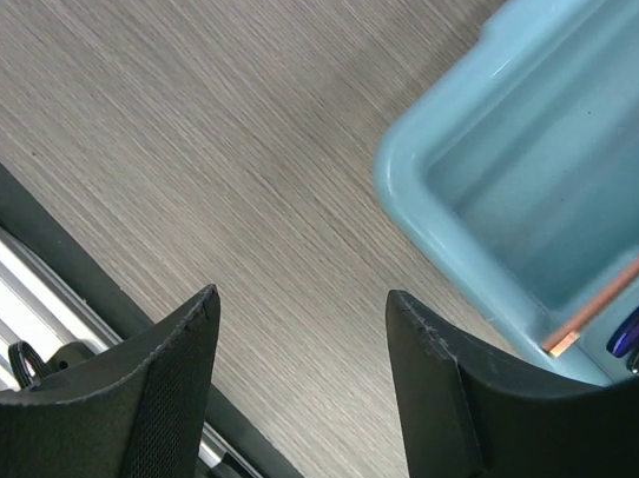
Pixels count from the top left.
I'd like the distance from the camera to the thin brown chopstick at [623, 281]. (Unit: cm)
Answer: 23.3 centimeters
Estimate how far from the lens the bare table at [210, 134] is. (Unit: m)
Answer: 0.294 meters
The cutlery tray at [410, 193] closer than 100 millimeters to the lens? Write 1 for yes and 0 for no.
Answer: 0
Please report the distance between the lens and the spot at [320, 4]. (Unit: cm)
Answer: 28.5 centimeters
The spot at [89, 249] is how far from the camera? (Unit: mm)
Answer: 305 millimeters
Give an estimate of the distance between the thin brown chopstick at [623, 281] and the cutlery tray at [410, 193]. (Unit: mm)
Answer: 127 millimeters
